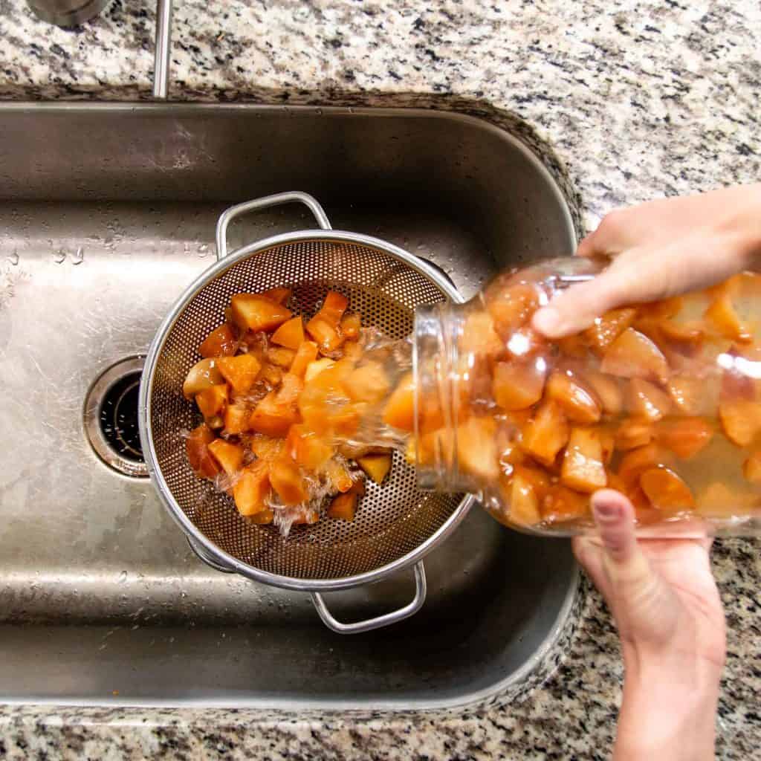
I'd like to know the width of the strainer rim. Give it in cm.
24.9
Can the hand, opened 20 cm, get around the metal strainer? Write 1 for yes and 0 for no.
0
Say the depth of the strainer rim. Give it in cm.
74.0
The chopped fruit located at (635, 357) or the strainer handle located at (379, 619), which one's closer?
chopped fruit
